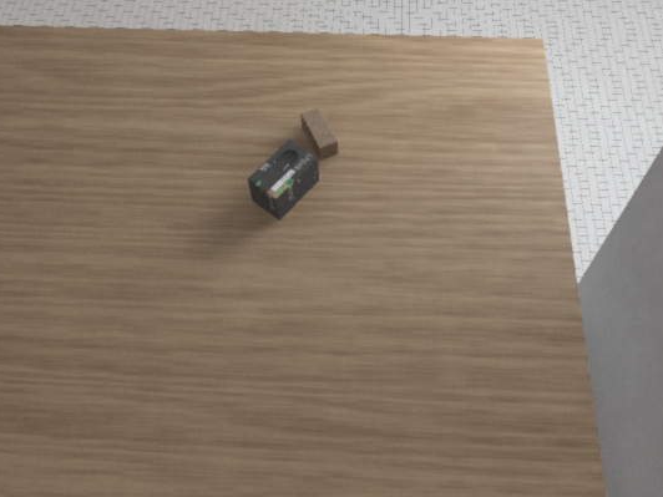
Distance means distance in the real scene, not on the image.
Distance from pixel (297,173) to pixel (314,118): 0.086 metres
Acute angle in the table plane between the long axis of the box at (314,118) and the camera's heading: 22 degrees
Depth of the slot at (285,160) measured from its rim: 0.005 metres
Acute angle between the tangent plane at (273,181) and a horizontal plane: 0 degrees
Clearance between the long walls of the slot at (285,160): 0.017 metres
